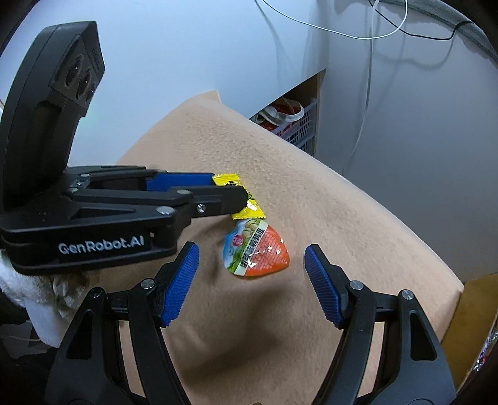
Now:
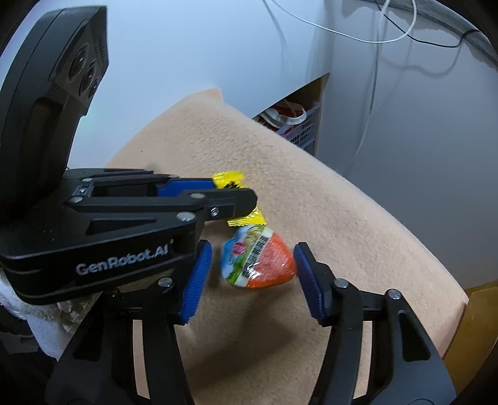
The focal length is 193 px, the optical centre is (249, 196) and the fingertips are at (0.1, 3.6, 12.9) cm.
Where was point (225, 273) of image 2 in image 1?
[226, 263]
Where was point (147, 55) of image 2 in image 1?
[146, 62]
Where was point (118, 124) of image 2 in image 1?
[121, 127]
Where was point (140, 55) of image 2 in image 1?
[139, 61]
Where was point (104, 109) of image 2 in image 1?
[106, 113]
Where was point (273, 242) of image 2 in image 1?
[268, 233]
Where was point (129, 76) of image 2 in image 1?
[129, 81]
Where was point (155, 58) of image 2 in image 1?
[154, 64]
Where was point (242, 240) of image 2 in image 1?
[240, 232]
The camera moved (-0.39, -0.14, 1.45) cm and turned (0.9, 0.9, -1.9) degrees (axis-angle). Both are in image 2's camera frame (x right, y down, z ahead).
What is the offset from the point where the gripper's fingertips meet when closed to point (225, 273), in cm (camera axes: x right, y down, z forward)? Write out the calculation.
Match in image 1: (226, 263)
Lens distortion: small
Without the rotation = (226, 263) rotated by (-0.9, -0.9, 1.9) degrees = (221, 266)
Parallax in y = 266 - 273 = -7 px, too small to triangulate
Depth ≈ 10.9 cm
Right of the camera ≈ -1.5 cm
Down from the camera ≈ 4.6 cm
From the fingertips = (right, down, depth) - fingertips = (-1.5, 4.6, 10.9) - (0.1, 3.6, 12.9) = (-1.6, 1.0, -2.0) cm
Between the fingers? yes
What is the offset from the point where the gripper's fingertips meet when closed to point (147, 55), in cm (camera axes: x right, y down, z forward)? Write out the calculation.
Match in image 1: (146, 62)
Lens distortion: too large to triangulate
Depth ≈ 16.6 cm
Right of the camera ≈ -12.9 cm
Down from the camera ≈ -17.7 cm
From the fingertips = (right, down, depth) - fingertips = (-12.9, -17.7, 16.6) - (0.1, 3.6, 12.9) = (-13.0, -21.3, 3.7) cm
Between the fingers? no
